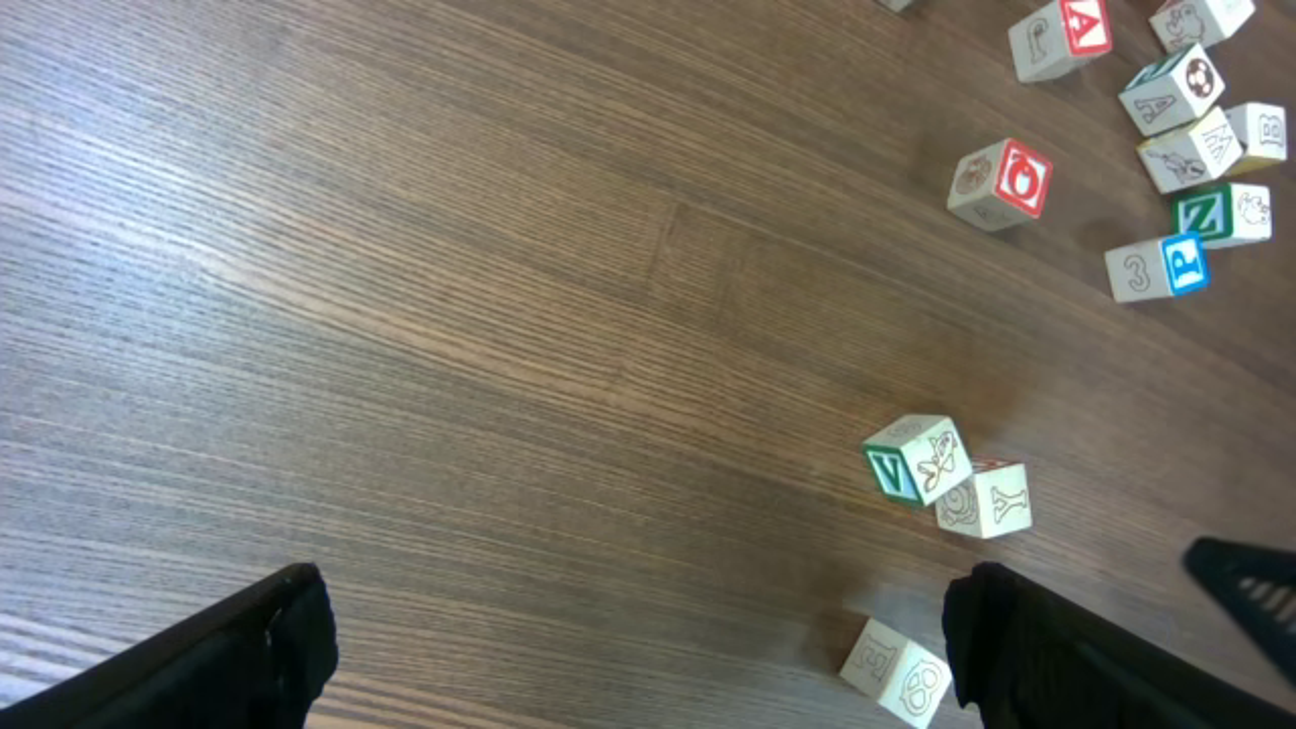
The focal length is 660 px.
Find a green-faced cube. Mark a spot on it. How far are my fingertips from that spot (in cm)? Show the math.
Where the fingertips would meet: pixel (642, 599), depth ≈ 9.5 cm
Green-faced cube: pixel (916, 454), depth ≈ 28.3 cm
Forward = object depth - fingertip depth = 28.3 - 9.5 = 18.8 cm
Right of the fingertips ≈ 11.6 cm
Down from the fingertips ≈ 0.4 cm
Total distance = √(forward² + right² + down²) = √(18.8² + 11.6² + 0.4²) = 22.1 cm
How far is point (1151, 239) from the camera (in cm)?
37.2
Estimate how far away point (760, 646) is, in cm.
29.0
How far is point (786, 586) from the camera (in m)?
0.295
